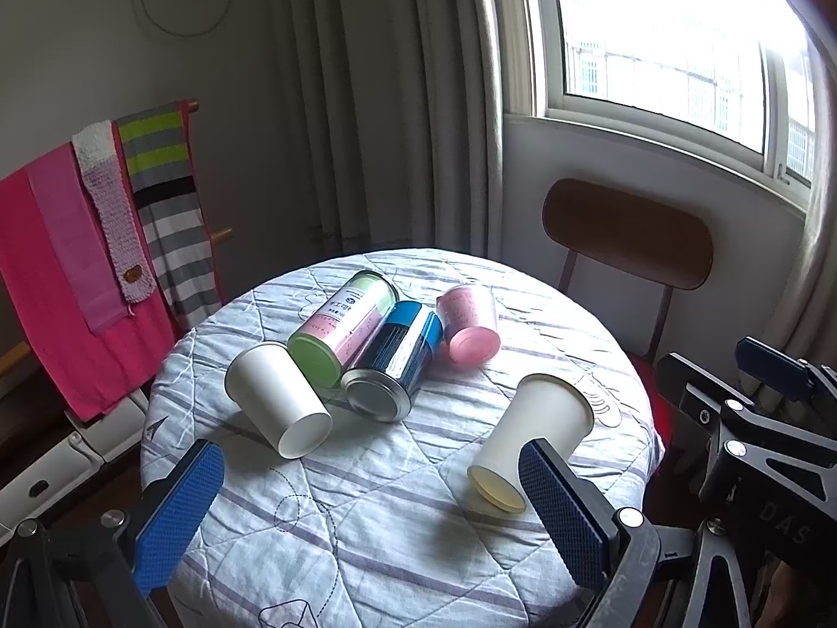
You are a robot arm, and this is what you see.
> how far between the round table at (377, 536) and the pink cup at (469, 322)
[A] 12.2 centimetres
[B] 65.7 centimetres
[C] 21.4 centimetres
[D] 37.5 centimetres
C
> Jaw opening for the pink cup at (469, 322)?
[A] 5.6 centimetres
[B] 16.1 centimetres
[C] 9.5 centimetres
A
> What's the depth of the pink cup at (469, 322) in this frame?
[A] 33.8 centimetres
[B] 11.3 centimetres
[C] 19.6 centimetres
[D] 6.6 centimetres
A
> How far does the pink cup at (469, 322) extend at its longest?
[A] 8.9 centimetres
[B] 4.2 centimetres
A
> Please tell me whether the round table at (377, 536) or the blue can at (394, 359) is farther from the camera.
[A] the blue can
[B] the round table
A
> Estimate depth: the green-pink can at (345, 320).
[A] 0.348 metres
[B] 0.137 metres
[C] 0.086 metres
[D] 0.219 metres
A
